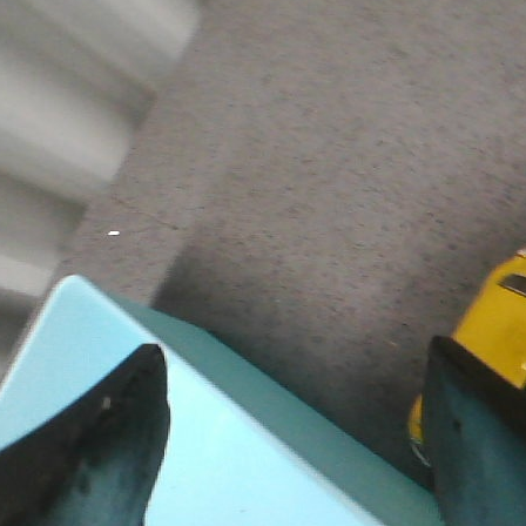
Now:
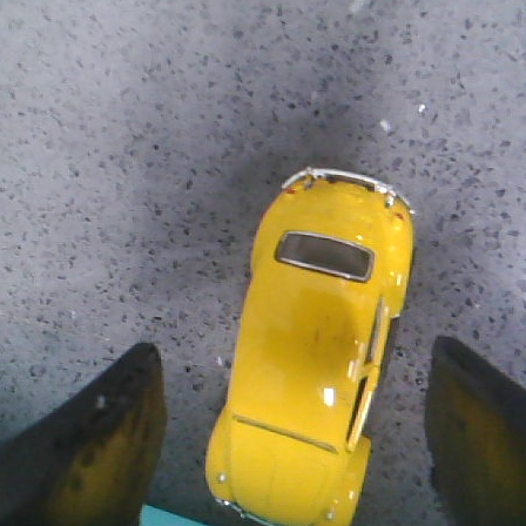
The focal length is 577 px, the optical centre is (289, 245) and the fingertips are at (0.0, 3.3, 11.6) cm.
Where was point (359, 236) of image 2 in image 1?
out of view
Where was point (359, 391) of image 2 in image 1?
out of view
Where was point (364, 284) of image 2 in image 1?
out of view
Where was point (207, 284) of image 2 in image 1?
[444, 309]
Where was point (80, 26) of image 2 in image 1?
[418, 149]
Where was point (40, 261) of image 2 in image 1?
[344, 274]
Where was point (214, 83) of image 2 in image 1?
[489, 191]
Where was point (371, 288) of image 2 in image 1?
out of view
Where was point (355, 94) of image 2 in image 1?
out of view
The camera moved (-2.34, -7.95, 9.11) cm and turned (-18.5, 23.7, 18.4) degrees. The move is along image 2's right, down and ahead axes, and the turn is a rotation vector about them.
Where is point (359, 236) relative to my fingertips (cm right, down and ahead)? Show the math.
Match in image 1: out of view, so can't triangulate
Depth by eye ≈ 14.7 cm
Right of the camera = (x - centre x) · depth / focal length = (359 - 289) · 14.7 / 577 = 1.8 cm
Down from the camera = (y - centre y) · depth / focal length = (236 - 245) · 14.7 / 577 = -0.2 cm
Offset = (right, down, depth) - fingertips = (1.8, -0.2, 14.7) - (0.0, 3.3, 11.6) = (1.8, -3.5, 3.1) cm
Between the fingers? no
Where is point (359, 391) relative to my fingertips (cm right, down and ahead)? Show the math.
Match in image 1: out of view, so can't triangulate
Depth by eye ≈ 15.2 cm
Right of the camera = (x - centre x) · depth / focal length = (359 - 289) · 15.2 / 577 = 1.8 cm
Down from the camera = (y - centre y) · depth / focal length = (391 - 245) · 15.2 / 577 = 3.8 cm
Offset = (right, down, depth) - fingertips = (1.8, 3.8, 15.2) - (0.0, 3.3, 11.6) = (1.8, 0.5, 3.6) cm
Between the fingers? no
